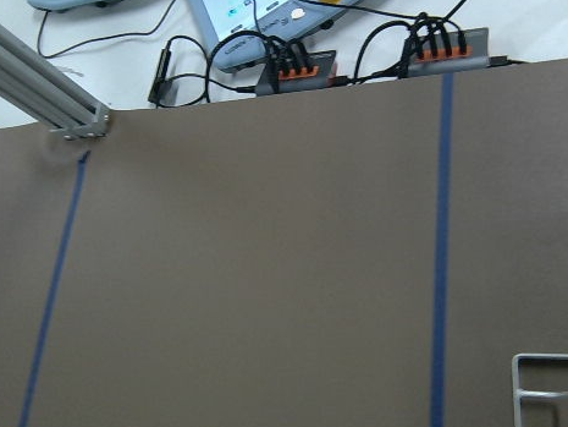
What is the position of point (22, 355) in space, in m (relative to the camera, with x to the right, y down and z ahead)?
(-0.264, 0.144, 0.585)

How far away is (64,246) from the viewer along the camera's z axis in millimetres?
615

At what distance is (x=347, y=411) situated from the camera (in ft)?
1.414

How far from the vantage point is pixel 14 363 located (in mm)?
585

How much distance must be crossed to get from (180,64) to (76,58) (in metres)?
0.209

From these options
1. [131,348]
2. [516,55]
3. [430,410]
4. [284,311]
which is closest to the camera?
[430,410]

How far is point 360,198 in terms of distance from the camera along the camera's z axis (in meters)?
0.492

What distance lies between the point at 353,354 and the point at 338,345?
14 mm

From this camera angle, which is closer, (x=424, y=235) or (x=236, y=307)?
(x=424, y=235)

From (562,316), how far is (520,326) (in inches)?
1.16

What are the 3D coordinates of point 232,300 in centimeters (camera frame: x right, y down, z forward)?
(-4.6, 7.8, 50.8)

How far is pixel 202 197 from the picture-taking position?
0.564 m

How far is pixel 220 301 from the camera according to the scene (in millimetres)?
513

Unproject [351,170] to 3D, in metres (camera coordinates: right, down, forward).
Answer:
(0.060, -0.038, 0.506)

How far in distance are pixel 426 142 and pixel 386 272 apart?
0.120 metres

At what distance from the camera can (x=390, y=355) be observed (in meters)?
0.433

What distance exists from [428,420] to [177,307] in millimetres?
247

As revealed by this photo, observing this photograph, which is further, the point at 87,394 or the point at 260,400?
the point at 87,394

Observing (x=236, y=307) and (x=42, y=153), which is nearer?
(x=236, y=307)

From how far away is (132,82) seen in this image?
0.821m

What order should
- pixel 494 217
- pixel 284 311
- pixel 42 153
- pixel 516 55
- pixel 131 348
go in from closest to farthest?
pixel 494 217, pixel 284 311, pixel 131 348, pixel 516 55, pixel 42 153

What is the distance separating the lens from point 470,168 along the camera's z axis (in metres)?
0.461

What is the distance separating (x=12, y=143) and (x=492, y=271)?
0.582 metres
